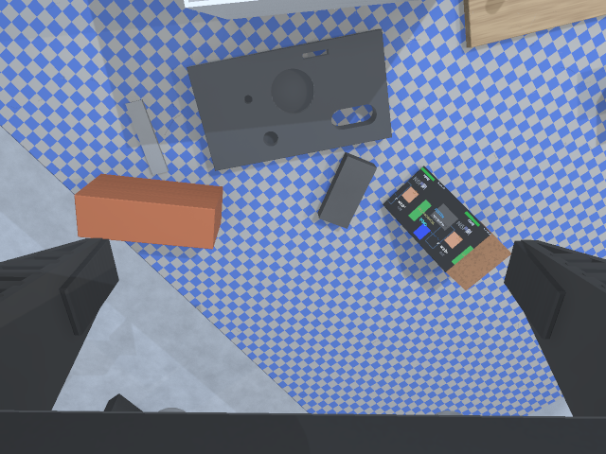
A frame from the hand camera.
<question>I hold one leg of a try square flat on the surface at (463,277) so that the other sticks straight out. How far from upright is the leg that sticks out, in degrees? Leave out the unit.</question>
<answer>0</answer>
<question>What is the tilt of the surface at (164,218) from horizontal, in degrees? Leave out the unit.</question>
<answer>0</answer>
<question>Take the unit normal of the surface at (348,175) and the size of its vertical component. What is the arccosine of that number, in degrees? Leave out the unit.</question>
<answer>0</answer>
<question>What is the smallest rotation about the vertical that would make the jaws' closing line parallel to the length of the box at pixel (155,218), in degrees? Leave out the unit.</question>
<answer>8</answer>
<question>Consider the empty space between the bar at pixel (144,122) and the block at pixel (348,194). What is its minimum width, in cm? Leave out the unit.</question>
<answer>15</answer>
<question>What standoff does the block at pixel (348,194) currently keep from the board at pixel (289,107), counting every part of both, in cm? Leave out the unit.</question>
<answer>1</answer>
